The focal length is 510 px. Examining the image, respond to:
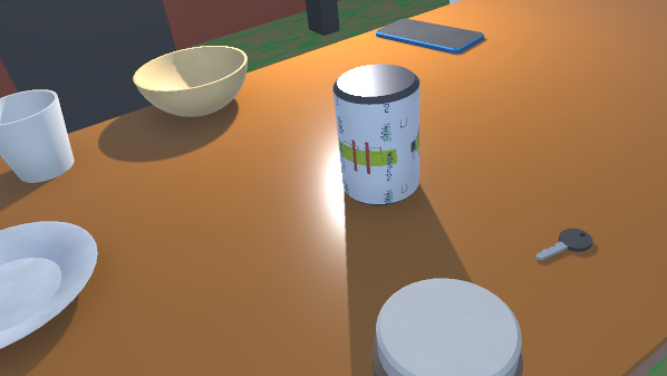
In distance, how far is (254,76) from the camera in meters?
0.765

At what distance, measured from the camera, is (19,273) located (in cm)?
44.2

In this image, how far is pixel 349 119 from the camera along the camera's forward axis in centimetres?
43.4

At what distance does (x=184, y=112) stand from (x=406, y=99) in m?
0.328

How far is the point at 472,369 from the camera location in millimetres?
211

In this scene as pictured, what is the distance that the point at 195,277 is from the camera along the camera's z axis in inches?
16.66

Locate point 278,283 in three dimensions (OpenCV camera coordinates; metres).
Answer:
(-0.044, 0.077, 0.408)

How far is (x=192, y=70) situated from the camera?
0.732m

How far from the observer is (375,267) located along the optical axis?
1.354 feet

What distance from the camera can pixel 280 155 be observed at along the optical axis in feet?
1.875

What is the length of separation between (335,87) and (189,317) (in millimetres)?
223

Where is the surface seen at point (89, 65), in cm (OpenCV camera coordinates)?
(-90.3, -45.3, 192.2)

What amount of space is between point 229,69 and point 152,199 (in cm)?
26.6

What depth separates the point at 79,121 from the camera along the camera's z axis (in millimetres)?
1983

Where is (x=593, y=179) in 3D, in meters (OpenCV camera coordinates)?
(0.242, -0.008, 0.481)
